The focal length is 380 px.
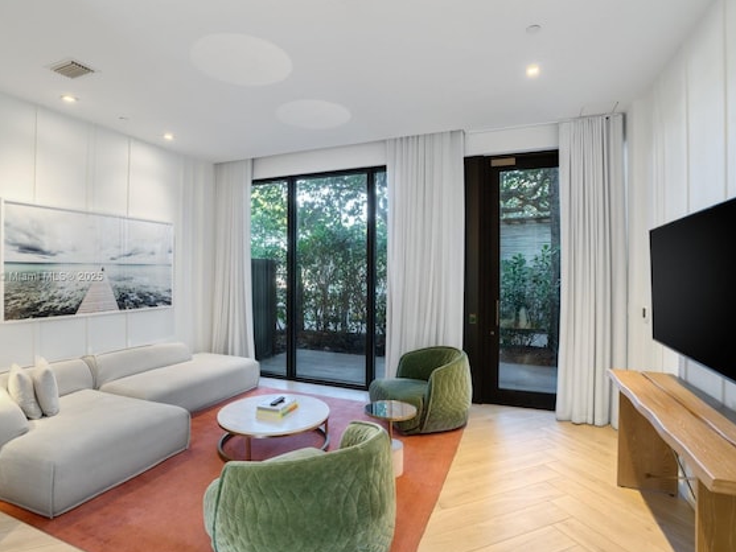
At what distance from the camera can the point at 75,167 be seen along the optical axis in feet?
11.9

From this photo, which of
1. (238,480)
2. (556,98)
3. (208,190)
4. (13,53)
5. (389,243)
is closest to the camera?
(238,480)

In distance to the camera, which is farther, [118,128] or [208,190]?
[208,190]

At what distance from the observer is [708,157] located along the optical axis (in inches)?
88.6

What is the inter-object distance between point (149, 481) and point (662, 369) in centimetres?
384

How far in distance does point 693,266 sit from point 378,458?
6.44 feet

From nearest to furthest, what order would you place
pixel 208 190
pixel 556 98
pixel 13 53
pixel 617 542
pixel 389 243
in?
pixel 617 542
pixel 13 53
pixel 556 98
pixel 389 243
pixel 208 190

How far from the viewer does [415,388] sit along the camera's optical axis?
140 inches

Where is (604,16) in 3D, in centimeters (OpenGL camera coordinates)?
(138, 152, -227)

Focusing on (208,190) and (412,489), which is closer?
(412,489)

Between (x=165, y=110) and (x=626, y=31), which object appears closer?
(x=626, y=31)

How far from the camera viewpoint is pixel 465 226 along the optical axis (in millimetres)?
4252

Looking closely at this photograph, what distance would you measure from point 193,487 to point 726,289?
3.21 m

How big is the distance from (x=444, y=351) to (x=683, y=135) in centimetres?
254

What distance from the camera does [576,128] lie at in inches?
149

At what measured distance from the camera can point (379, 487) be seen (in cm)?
175

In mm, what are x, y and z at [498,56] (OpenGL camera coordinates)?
(899, 1519, -2660)

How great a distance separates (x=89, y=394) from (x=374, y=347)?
2.90 m

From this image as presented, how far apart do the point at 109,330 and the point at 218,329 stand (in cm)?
148

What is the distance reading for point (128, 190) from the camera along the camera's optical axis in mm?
4149

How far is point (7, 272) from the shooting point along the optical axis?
122 inches

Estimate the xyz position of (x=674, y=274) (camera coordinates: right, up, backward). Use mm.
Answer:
(1839, 11, -2344)

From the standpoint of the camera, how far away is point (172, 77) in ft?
9.49
